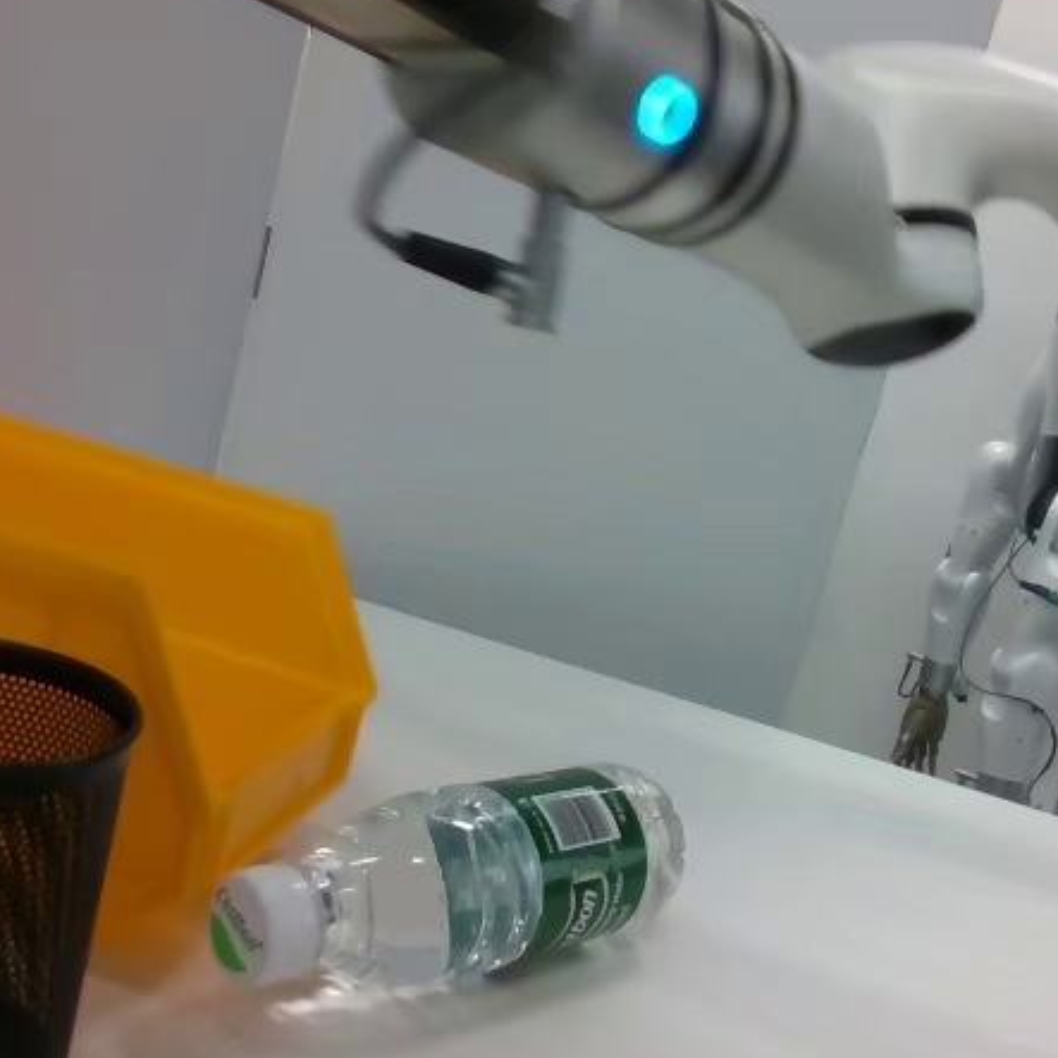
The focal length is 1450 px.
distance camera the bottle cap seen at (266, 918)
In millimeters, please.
405 millimeters
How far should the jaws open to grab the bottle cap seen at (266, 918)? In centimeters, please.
3.2 centimeters
